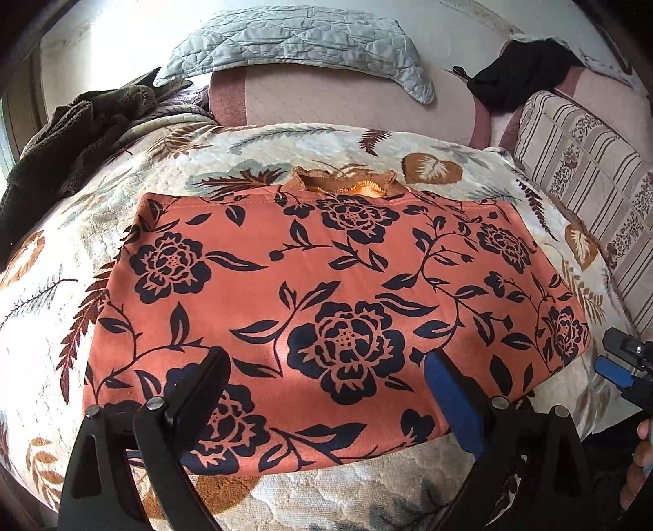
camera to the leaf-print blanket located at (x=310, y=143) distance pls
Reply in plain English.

Somewhere near 14.5 inches.

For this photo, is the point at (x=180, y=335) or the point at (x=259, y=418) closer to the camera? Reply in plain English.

It's the point at (x=259, y=418).

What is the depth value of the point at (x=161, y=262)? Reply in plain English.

6.6 inches or so.

